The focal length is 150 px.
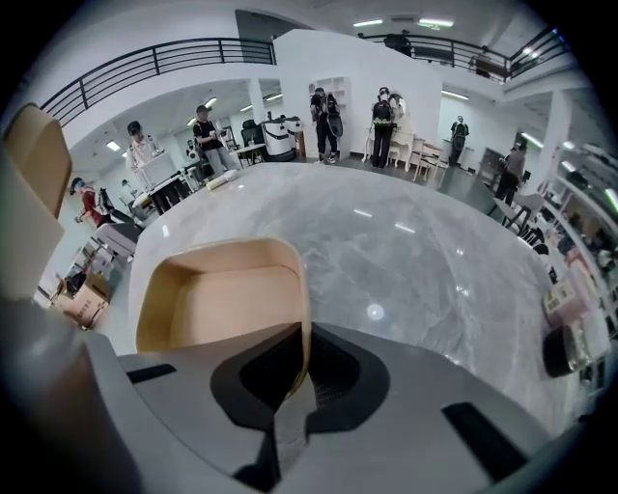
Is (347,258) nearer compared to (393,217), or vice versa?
(347,258)

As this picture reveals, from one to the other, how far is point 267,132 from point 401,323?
3.99 metres

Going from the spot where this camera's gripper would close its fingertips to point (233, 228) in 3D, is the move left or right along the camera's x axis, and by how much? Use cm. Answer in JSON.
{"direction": "left", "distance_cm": 14.2}

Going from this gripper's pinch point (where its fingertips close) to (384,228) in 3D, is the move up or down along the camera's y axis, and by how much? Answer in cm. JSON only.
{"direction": "up", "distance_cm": 9.5}

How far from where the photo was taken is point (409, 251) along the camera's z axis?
19.0 centimetres

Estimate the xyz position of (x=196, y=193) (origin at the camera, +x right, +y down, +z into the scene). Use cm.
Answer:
(-46.4, -25.3, 51.8)

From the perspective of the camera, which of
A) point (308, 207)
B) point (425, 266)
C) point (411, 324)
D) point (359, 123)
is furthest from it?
point (359, 123)

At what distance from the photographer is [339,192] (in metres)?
0.33

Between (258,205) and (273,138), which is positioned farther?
(273,138)

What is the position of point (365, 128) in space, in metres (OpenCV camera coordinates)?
(1.391, -2.835, 2.613)

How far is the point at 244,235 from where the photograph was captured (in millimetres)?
260

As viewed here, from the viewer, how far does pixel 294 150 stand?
3.38m

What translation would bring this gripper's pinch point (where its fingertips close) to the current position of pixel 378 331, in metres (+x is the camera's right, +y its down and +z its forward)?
(0.082, 0.028, 0.023)

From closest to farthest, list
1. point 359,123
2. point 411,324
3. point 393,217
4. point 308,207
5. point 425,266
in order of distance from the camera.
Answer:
point 411,324 → point 425,266 → point 393,217 → point 308,207 → point 359,123

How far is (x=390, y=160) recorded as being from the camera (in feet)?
8.86

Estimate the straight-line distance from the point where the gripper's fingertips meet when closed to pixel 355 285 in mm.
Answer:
94

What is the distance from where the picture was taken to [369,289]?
0.16 m

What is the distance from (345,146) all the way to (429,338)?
13.028 ft

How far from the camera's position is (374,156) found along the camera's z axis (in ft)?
8.01

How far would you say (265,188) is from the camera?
1.327 ft

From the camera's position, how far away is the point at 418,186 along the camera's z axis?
331 mm

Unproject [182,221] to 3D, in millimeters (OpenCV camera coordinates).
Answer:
(-368, -93, 358)

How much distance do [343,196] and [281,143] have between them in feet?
12.17

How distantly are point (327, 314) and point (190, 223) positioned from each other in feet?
1.35

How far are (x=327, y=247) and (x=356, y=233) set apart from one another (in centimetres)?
5.8

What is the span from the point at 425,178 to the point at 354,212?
316.2 centimetres

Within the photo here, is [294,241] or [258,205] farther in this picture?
[258,205]
